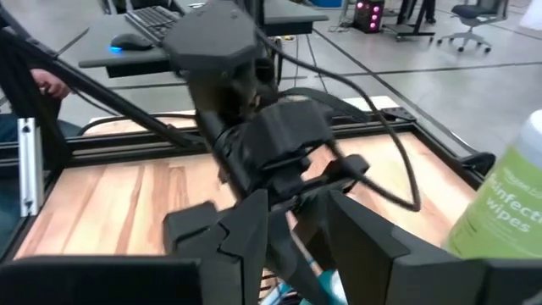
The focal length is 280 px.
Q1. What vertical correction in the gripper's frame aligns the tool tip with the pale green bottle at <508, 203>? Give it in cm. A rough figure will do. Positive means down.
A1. 9

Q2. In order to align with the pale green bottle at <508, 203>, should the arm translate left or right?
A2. right

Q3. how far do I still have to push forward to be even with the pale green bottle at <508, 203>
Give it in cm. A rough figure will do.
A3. 15

